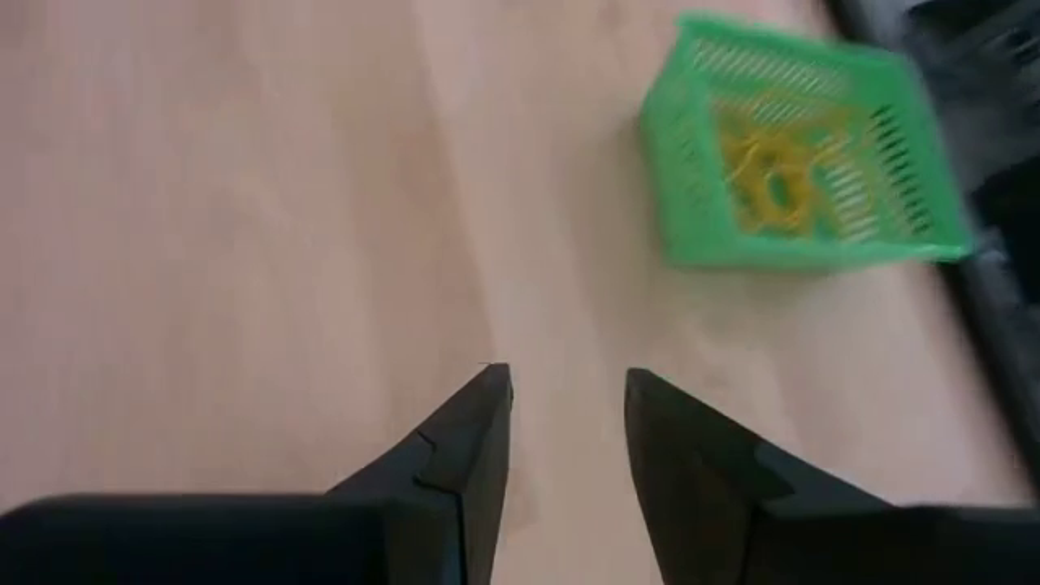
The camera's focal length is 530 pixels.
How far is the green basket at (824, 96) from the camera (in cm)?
27.5
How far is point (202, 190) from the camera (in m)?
0.193
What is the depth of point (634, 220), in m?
0.262
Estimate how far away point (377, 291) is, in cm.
20.6
